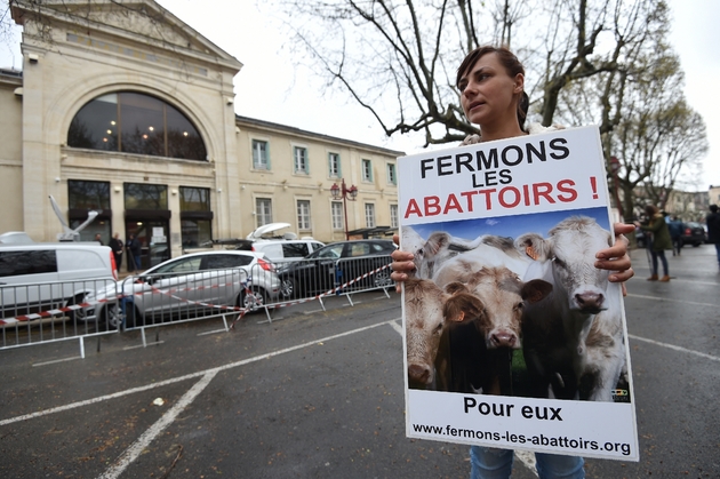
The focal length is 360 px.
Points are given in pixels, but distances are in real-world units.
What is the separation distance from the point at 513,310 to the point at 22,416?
177 inches

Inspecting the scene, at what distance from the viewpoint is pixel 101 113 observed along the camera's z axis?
18406mm

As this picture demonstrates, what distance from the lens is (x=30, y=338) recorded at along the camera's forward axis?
6.49m

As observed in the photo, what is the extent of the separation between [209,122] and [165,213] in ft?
20.1

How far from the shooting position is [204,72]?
70.7 ft

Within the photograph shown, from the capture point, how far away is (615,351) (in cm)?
121

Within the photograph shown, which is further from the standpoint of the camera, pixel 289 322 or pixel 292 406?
pixel 289 322

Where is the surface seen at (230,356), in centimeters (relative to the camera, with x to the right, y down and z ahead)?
(-182, 164, 498)

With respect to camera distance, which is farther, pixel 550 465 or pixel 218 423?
pixel 218 423

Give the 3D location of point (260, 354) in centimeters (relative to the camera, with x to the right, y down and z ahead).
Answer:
(-139, 161, 495)

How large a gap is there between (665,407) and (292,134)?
82.9 feet

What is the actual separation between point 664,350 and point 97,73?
23775mm

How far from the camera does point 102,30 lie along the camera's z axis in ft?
57.7

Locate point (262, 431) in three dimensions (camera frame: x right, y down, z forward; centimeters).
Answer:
(-78, 153, 283)

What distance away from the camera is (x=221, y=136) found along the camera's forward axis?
21.7 meters

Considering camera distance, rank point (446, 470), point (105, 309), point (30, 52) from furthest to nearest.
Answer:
point (30, 52), point (105, 309), point (446, 470)

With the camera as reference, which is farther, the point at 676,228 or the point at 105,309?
the point at 676,228

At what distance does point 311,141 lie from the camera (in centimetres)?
2678

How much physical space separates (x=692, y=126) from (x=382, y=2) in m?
32.5

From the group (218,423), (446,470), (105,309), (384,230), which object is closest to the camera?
(446,470)

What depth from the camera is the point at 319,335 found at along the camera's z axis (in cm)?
586

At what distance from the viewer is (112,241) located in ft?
54.0

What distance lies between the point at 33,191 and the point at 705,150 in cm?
4926
